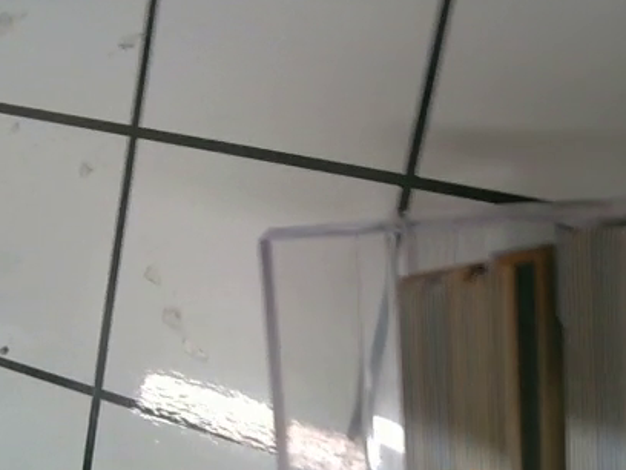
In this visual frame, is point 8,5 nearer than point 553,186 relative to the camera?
No

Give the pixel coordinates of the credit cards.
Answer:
(614,367)

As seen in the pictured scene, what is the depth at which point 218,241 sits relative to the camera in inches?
8.33

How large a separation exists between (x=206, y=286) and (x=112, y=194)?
0.05 metres

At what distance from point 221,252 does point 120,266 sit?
0.04 metres

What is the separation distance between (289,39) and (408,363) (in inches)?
4.68

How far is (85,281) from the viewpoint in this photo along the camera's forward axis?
0.741 feet

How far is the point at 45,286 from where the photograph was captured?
23.1cm

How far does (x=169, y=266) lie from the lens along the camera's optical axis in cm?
21.7

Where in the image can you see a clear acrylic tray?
(330, 413)

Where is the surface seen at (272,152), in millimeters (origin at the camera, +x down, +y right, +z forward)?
(-27, -14, 206)

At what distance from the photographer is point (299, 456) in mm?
206

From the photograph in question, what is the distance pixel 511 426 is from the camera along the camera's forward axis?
0.12m

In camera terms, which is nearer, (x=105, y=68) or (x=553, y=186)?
(x=553, y=186)

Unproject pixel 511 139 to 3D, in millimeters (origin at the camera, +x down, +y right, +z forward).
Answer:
(-29, 60, 187)

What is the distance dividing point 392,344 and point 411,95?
0.08 metres

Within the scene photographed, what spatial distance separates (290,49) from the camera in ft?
0.67

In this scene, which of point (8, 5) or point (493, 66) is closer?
point (493, 66)

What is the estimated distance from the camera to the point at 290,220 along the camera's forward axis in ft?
0.67
